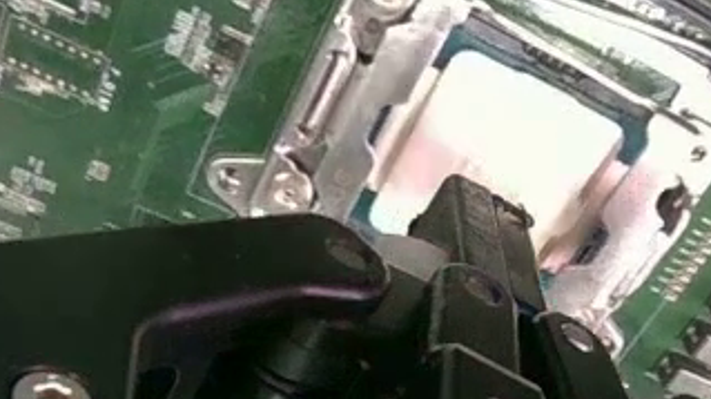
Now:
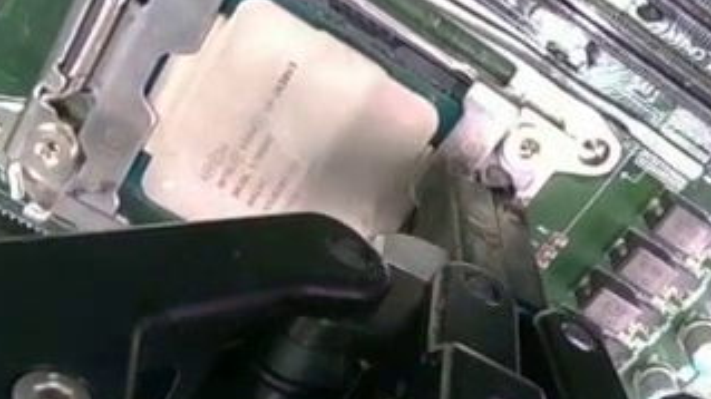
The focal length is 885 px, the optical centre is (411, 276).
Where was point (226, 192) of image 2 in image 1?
hidden
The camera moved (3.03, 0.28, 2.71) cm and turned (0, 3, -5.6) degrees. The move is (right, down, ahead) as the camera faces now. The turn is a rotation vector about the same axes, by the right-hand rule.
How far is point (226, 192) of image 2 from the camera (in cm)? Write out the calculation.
In image 1: hidden, so can't triangulate
Estimated depth ≈ 15.8 cm
